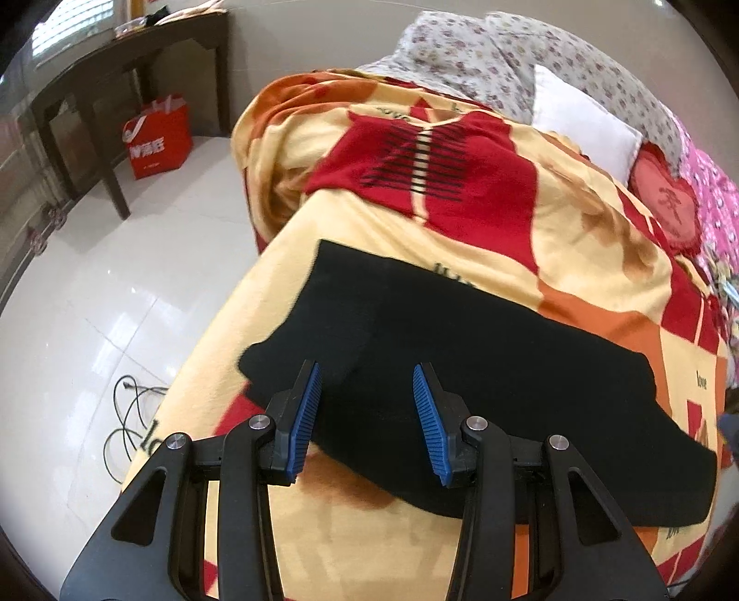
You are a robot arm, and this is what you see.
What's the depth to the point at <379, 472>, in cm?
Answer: Estimated at 12.3 centimeters.
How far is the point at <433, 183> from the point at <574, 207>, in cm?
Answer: 16.3 centimeters
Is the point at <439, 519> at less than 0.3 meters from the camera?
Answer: Yes
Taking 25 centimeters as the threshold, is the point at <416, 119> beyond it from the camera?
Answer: Yes
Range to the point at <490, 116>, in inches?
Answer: I'd say 12.2 inches.
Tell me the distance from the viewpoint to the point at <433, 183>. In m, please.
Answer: Approximately 0.266 meters.
